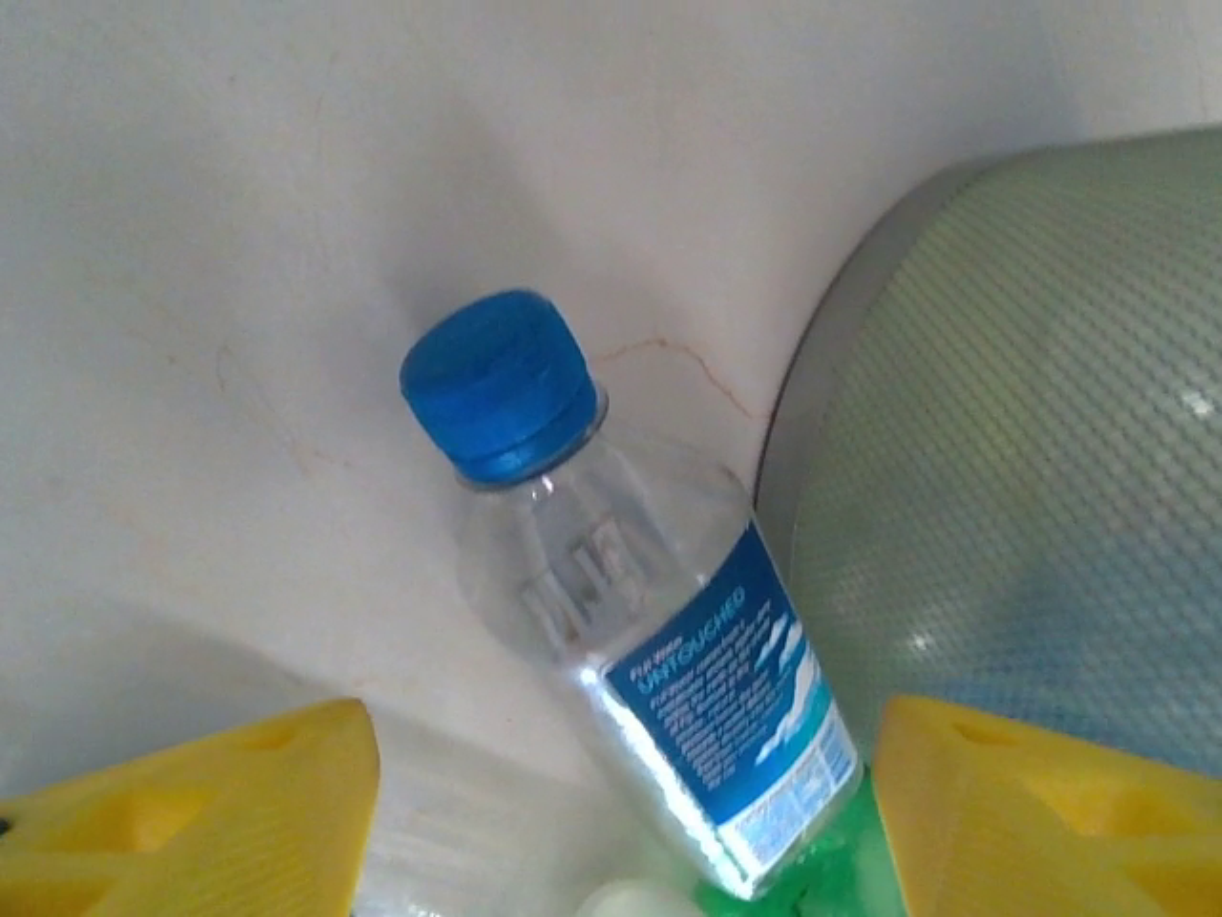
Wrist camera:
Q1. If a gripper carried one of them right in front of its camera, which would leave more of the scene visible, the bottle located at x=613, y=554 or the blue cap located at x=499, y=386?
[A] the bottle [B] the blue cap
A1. [B] the blue cap

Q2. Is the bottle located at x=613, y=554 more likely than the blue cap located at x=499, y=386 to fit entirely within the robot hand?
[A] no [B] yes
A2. [A] no

